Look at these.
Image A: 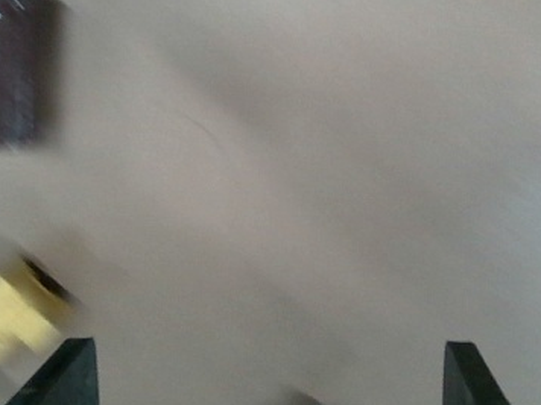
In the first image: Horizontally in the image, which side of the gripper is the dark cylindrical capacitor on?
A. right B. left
B
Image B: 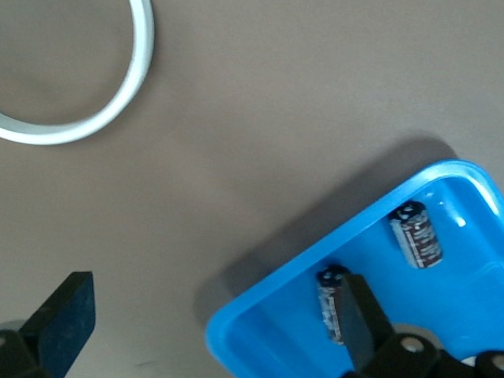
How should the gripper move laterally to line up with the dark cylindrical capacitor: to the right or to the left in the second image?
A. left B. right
B
